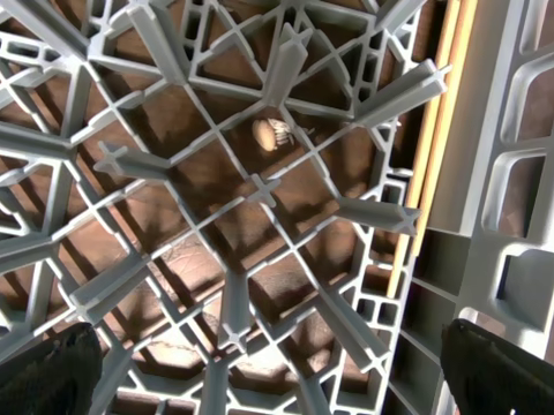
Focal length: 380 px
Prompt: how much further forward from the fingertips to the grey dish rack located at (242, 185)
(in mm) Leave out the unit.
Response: 135

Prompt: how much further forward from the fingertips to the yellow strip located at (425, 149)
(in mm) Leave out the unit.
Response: 130

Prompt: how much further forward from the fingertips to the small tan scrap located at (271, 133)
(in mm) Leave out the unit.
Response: 145

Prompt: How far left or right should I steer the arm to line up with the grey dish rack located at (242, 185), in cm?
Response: left 1.4

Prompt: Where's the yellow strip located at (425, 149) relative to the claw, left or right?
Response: right

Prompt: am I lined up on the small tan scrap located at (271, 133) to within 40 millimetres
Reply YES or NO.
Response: YES.

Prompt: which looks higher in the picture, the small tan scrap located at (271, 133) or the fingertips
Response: The small tan scrap located at (271, 133).

